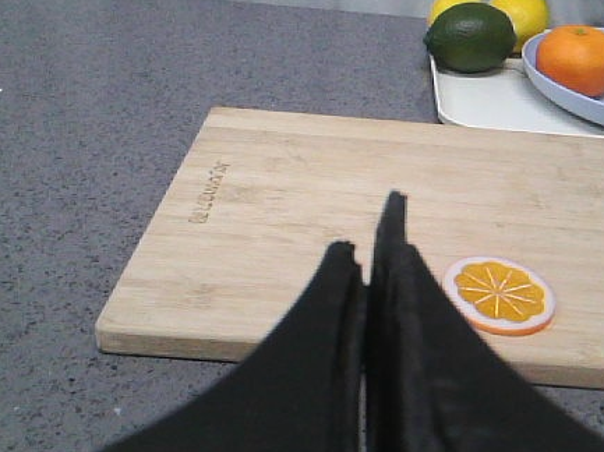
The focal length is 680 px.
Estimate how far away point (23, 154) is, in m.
0.477
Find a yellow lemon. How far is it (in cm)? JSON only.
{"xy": [525, 6], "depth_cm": 70.7}
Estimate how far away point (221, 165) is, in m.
0.453
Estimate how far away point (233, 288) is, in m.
0.349
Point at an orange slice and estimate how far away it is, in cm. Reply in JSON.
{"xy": [504, 299], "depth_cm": 35.2}
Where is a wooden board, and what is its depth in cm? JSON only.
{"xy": [271, 184], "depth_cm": 43.7}
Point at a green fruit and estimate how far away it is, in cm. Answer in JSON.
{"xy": [472, 38], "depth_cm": 63.8}
